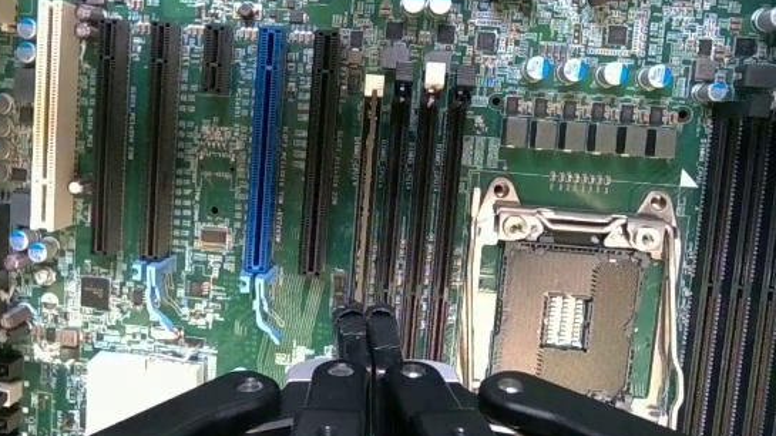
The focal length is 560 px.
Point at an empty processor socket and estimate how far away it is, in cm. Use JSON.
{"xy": [570, 289], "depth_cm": 20.5}
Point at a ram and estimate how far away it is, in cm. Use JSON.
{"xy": [368, 190], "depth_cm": 20.7}
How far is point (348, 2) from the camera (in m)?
0.208
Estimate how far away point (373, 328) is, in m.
0.140
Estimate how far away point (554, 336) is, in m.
0.208
